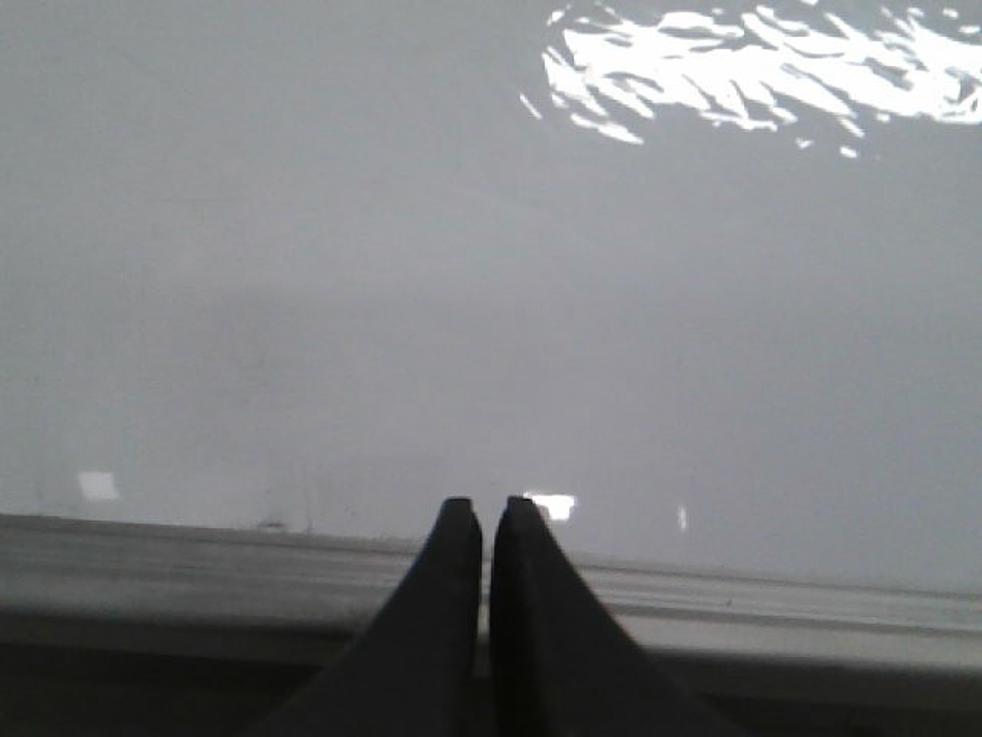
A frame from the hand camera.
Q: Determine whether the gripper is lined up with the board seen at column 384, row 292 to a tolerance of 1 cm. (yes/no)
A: no
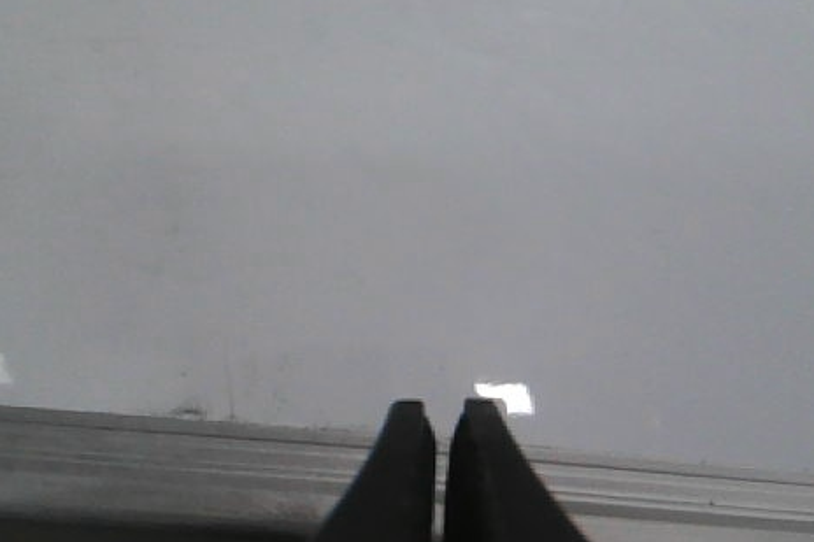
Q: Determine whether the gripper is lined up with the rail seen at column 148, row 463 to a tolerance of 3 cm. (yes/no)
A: no
